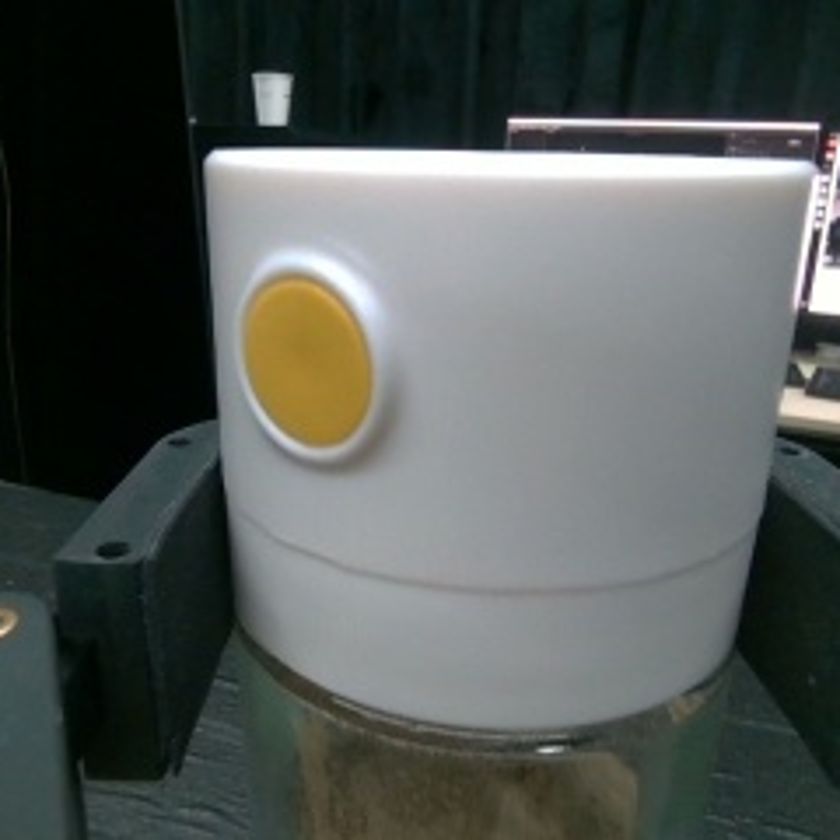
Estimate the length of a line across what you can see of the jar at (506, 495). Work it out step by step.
Real span ≈ 5.1 cm
Edges: (229, 495), (761, 495)
Span in the image = 761 - 229 = 532 px
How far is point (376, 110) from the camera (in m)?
2.270
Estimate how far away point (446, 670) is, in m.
0.067
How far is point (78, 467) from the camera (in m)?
1.374
